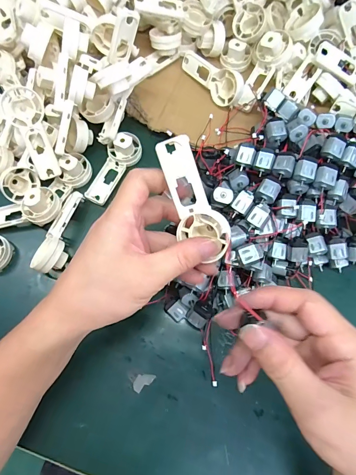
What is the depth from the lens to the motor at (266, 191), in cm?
30.4
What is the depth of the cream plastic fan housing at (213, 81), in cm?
38.2
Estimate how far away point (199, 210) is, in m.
0.23
